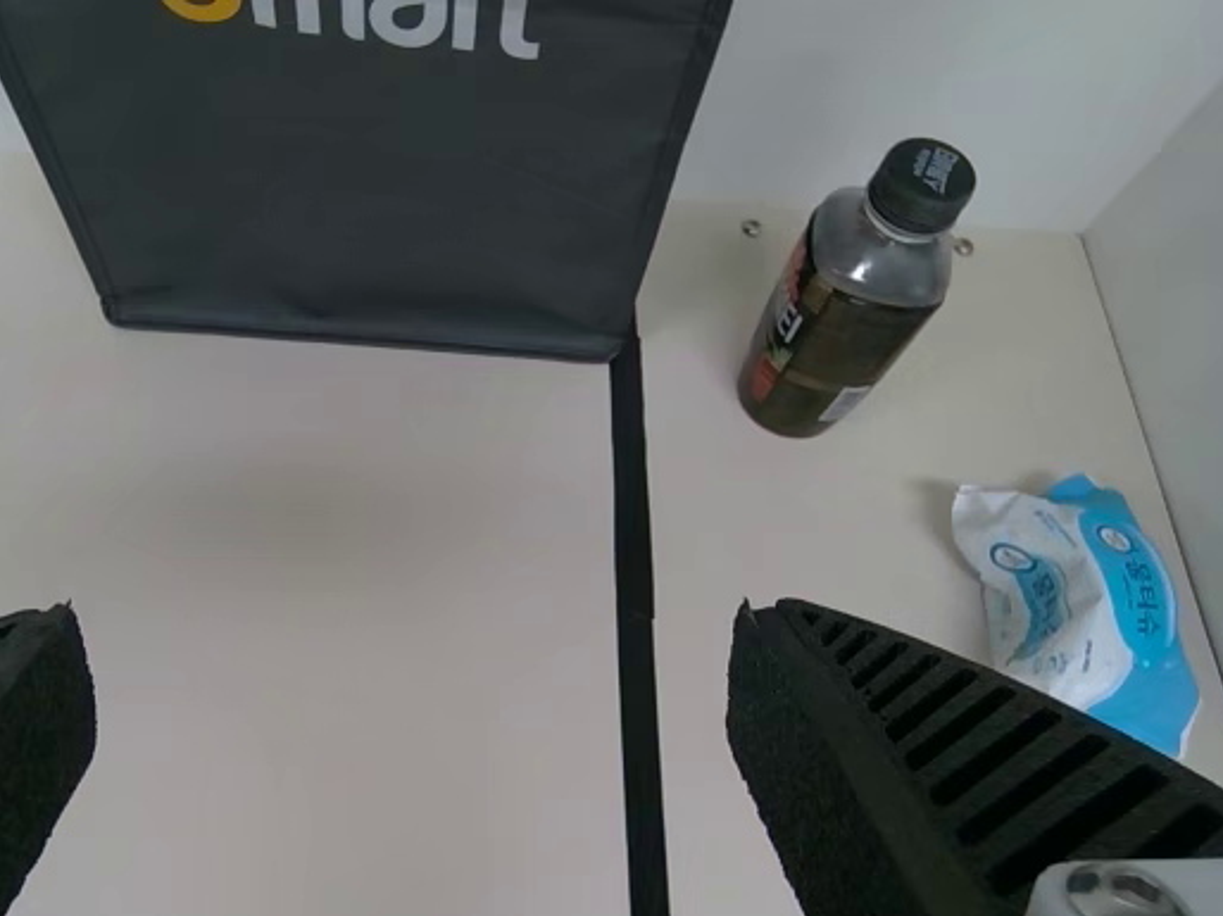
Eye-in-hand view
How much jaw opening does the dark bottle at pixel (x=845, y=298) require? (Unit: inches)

Probably around 2.7 inches.

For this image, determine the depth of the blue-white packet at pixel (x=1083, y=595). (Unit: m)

The camera is 0.426 meters from the blue-white packet at pixel (x=1083, y=595).

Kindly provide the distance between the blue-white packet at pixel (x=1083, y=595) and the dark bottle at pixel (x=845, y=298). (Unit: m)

I get 0.175 meters.

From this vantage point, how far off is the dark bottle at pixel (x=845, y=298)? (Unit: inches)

Close to 16.7 inches.

